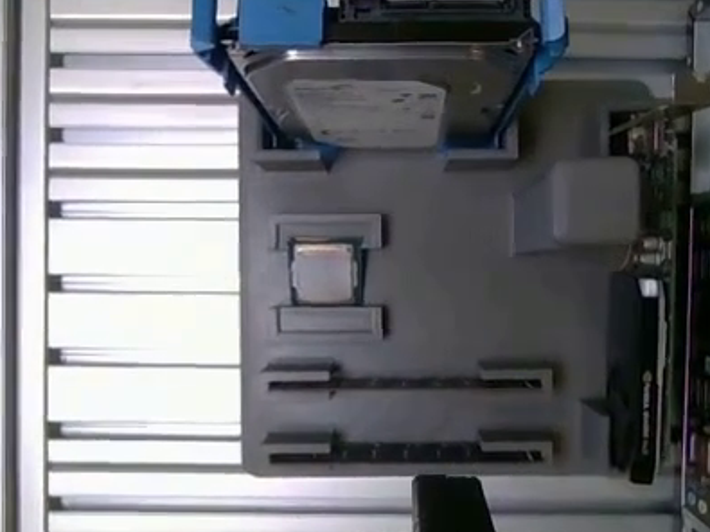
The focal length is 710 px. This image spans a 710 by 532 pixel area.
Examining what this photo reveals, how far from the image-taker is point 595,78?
1.213 feet

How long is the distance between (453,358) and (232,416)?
0.12 metres

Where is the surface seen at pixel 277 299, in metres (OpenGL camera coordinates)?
(-0.039, -0.017, -0.368)

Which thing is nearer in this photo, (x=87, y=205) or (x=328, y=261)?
(x=328, y=261)

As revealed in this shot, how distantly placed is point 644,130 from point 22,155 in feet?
1.03

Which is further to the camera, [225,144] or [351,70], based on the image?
[225,144]

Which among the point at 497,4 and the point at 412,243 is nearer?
the point at 497,4

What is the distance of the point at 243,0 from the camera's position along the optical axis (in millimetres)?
221

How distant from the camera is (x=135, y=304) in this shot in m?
0.38

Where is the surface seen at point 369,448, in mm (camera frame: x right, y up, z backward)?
(8, -94, -365)

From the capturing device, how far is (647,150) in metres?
0.30

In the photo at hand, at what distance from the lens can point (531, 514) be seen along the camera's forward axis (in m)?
0.37

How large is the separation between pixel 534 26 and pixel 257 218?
0.19 metres

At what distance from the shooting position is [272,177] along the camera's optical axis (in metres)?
0.37

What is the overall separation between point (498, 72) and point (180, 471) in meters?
0.27

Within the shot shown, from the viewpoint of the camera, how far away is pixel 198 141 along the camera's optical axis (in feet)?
1.25

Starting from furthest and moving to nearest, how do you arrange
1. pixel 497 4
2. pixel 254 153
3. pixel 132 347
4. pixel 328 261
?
1. pixel 132 347
2. pixel 328 261
3. pixel 254 153
4. pixel 497 4

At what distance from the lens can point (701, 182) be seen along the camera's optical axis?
357mm

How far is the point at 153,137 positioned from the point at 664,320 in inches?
10.61

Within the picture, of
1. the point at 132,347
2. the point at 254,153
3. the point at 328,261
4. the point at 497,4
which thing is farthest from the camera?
the point at 132,347

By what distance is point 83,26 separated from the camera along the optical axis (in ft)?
1.27

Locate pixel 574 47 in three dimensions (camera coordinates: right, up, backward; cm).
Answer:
(11.6, 11.6, -37.1)

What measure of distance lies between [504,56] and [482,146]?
11.0 cm
